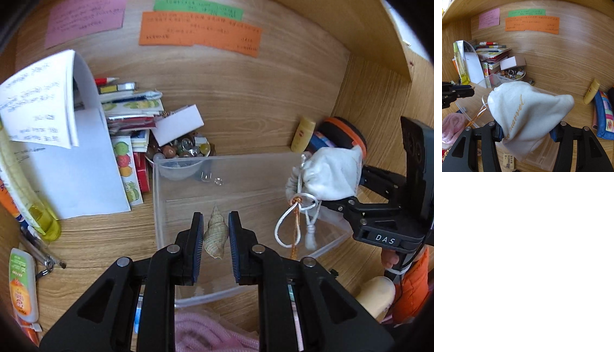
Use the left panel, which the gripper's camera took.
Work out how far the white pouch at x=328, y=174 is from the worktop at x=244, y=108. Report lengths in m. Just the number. 0.241
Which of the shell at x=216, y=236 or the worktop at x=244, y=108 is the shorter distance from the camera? shell
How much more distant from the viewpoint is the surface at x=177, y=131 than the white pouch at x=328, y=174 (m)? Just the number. 0.100
